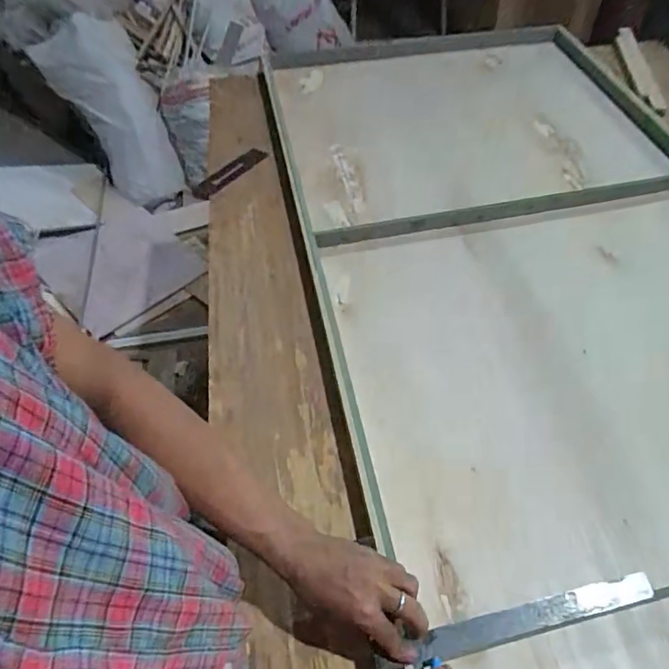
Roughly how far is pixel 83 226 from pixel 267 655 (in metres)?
2.285

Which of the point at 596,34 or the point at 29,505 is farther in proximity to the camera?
the point at 596,34

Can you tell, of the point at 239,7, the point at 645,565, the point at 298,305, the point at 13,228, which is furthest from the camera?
the point at 239,7

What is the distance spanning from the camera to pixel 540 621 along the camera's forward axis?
0.462 metres

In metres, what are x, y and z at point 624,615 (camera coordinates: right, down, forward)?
(0.324, 0.313, 0.489)

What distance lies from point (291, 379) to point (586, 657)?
500 millimetres

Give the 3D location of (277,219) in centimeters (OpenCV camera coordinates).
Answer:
(-11.2, -23.0, 100.3)

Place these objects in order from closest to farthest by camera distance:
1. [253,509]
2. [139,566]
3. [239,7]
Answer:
[139,566] → [253,509] → [239,7]

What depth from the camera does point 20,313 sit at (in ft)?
0.929

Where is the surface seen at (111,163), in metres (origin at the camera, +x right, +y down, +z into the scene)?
(-1.046, -0.801, 2.430)

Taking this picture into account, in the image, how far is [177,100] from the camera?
7.608 feet

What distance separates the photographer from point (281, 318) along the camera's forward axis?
0.792 m

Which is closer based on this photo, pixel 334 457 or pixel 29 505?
pixel 29 505

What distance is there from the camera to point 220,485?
42.7cm

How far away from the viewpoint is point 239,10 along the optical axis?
7.413 ft

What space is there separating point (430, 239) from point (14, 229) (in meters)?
0.693

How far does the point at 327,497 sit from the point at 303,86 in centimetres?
111.5

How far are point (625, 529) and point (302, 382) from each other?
18.42 inches

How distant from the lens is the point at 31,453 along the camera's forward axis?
188mm

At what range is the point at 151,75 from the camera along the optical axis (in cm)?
234.9

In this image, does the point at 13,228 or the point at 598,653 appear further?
the point at 598,653

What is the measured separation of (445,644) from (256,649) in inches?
7.91

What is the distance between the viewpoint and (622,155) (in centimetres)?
102.3
